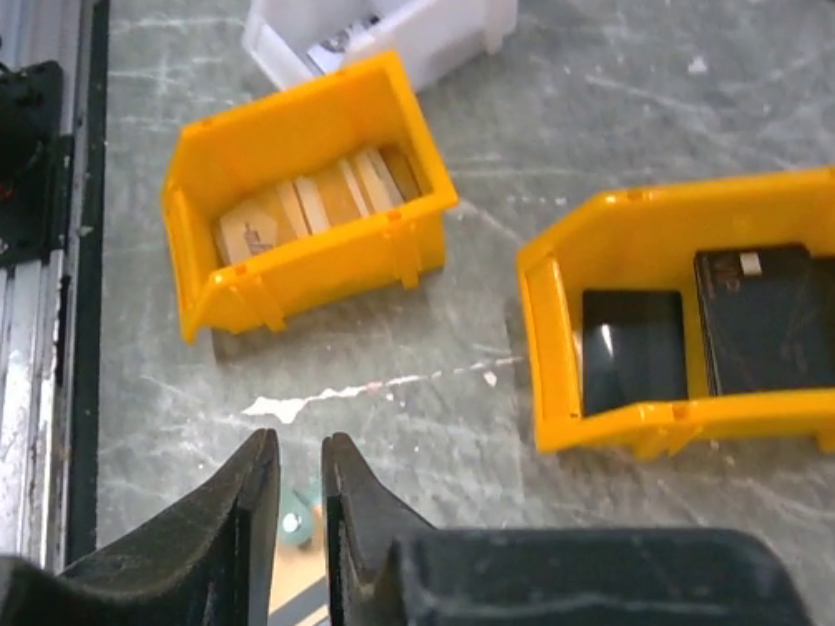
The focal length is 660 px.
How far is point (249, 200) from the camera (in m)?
0.46
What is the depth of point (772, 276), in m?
0.34
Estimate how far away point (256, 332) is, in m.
0.43
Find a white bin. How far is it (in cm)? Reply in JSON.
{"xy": [465, 14], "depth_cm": 42.7}
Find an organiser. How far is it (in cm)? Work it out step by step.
Location: (631, 238)
Endpoints: (679, 184), (690, 441)
Size in pixels = √((690 - 679)² + (441 - 184)²) = 257 px
Actual size ≈ 12.5 cm
Distance from the camera = focal length · actual size / size in pixels = 660 · 12.5 / 257 = 32.1 cm
